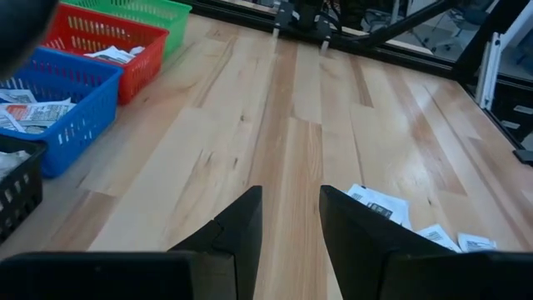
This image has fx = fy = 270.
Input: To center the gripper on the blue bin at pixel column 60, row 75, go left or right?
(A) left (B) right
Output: A
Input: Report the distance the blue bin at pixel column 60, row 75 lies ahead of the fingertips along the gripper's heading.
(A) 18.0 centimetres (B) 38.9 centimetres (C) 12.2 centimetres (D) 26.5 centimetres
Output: A
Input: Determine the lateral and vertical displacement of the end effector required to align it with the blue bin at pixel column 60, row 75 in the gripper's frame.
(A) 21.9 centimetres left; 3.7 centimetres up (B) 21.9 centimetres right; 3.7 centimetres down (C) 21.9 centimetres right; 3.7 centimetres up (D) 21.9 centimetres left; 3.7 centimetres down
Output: A
